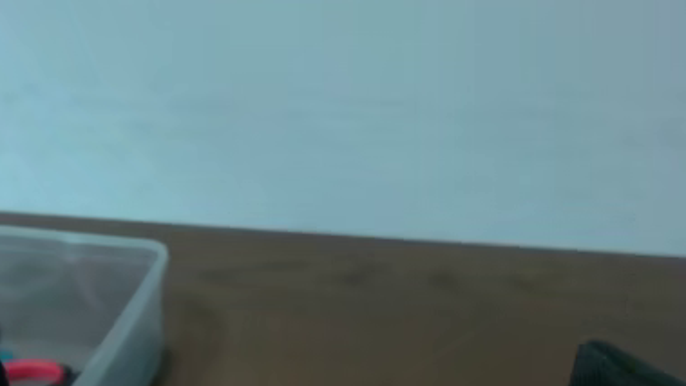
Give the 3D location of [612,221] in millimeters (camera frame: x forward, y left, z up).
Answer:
(650, -282, -30)

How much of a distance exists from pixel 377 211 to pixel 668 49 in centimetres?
31.6

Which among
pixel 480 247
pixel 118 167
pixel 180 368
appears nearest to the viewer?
pixel 180 368

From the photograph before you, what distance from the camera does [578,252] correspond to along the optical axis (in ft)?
2.180

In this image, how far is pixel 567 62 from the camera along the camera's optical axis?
57.9cm

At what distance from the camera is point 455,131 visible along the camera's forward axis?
23.85 inches

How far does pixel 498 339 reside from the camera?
1.686 feet

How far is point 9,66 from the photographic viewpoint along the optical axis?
576 mm

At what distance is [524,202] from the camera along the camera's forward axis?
640mm

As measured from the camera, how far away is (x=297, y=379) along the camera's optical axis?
17.63 inches

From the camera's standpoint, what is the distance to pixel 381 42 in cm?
56.7

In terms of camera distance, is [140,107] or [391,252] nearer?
[140,107]

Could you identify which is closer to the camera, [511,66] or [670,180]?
[511,66]

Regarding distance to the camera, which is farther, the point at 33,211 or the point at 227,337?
the point at 33,211

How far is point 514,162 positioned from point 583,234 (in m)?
0.116

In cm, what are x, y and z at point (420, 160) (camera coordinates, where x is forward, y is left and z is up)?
(61.9, -7.9, 3.4)

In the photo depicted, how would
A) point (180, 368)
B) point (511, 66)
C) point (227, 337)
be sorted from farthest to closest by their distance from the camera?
point (511, 66) > point (227, 337) > point (180, 368)

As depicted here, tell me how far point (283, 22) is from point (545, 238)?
0.361 m

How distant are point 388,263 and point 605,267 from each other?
226 mm

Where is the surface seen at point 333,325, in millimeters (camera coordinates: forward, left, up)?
(514, 9, -114)

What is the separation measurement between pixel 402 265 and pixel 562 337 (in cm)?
16.3

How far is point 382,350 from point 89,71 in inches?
15.59

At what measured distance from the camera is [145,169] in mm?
621
